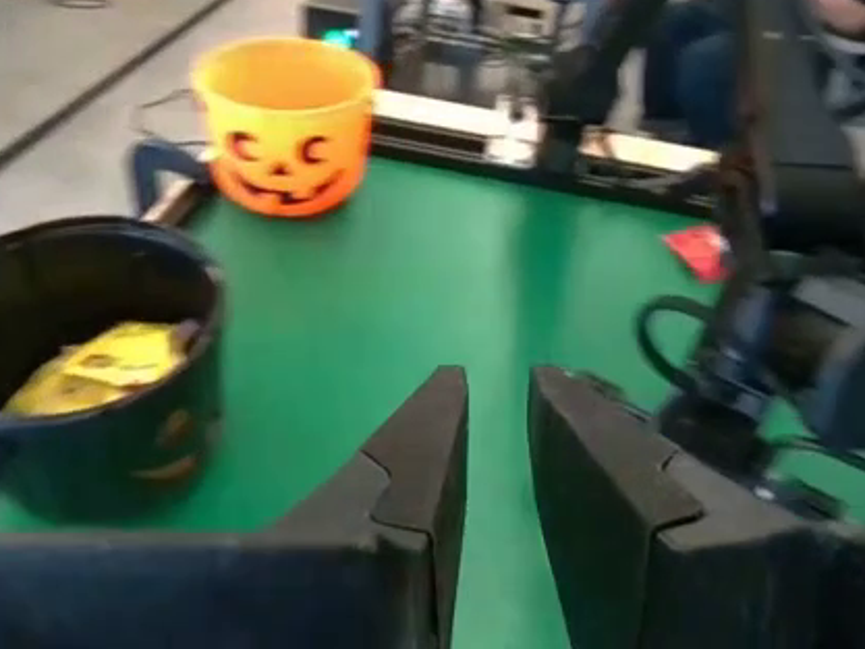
Please work out how wide the bucket at (x=283, y=88) is. [mm]
152 mm.
Looking at this photo, what's the depth of the red packet at (x=698, y=243), in mm?
723 mm.
Please tell me the depth of the bucket at (x=283, y=88) as seen from the camera. [mm]
729 mm.
Now find how far the red packet at (x=698, y=243) is from the bucket at (x=283, y=88). [mm]
480 mm.
